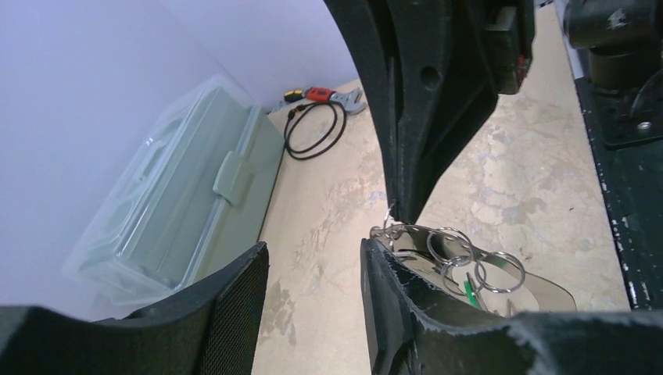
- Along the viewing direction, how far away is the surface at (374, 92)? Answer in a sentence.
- The surface at (374, 92) has a depth from the camera of 5.8 inches.
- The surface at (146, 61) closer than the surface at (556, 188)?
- No
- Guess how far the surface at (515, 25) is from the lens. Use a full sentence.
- The distance from the camera to the surface at (515, 25) comes out to 5.2 inches.
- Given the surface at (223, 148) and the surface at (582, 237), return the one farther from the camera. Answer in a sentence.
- Checking the surface at (223, 148) against the surface at (582, 237), the farther from the camera turns out to be the surface at (223, 148).
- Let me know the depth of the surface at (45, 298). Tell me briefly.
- The surface at (45, 298) sits 21.1 inches from the camera.
